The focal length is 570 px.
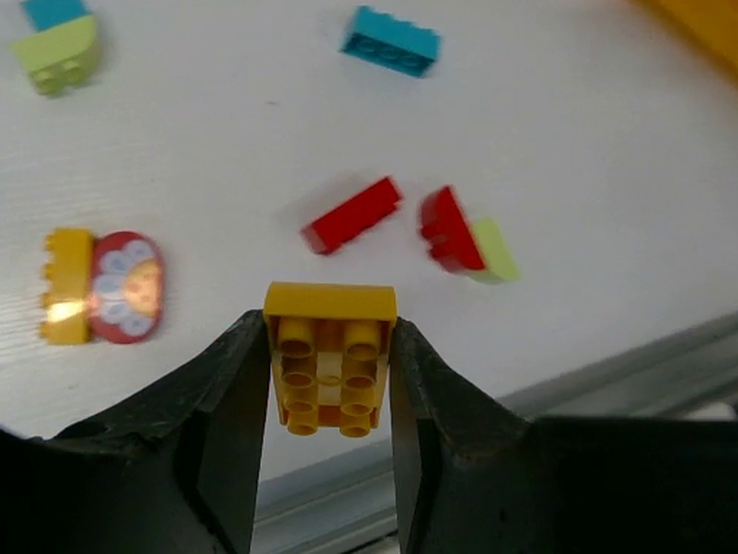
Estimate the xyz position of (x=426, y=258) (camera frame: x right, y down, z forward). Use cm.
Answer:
(4.1, -1.4, 40.6)

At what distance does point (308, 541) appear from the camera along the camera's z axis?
14.56 inches

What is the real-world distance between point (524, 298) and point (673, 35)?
29.0 centimetres

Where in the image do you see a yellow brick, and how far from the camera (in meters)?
(328, 354), 0.144 meters

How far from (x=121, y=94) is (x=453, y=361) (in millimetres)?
285

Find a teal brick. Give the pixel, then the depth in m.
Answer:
[390, 39], 0.378 m

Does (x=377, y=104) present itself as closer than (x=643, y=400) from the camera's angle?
Yes

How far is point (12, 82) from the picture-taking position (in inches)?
12.84

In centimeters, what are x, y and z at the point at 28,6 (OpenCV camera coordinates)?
(-19.1, -15.2, 30.5)

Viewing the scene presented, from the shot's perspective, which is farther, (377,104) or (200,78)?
(377,104)

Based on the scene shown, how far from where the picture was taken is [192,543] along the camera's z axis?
7.7 cm

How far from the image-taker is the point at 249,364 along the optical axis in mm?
115

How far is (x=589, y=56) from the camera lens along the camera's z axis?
0.47 metres

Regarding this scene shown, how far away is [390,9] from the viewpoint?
41.5 centimetres

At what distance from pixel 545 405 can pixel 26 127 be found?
40.0cm

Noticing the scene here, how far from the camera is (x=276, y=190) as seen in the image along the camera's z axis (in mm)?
374

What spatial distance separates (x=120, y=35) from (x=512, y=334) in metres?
0.34

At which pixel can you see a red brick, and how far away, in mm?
(353, 215), 358 mm

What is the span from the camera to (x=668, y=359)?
1.567 ft

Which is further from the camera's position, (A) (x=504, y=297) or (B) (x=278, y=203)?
(A) (x=504, y=297)
